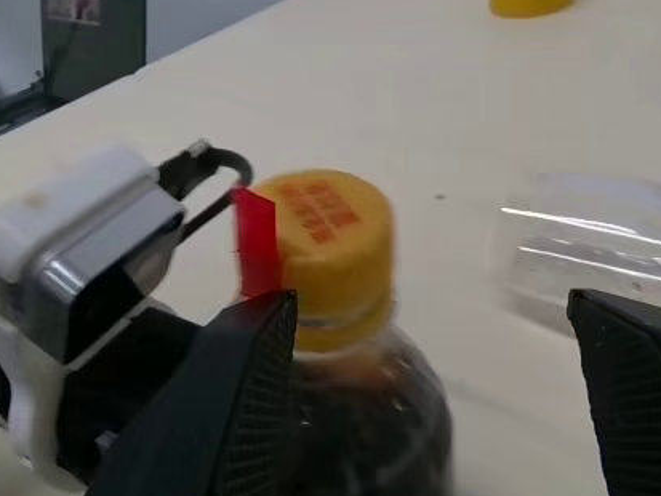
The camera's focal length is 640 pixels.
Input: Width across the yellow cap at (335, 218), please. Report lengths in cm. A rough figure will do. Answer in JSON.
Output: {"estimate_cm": 2}
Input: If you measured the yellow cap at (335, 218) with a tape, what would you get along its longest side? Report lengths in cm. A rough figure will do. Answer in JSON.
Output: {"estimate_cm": 3}
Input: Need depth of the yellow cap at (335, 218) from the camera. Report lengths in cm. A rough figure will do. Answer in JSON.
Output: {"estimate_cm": 12}
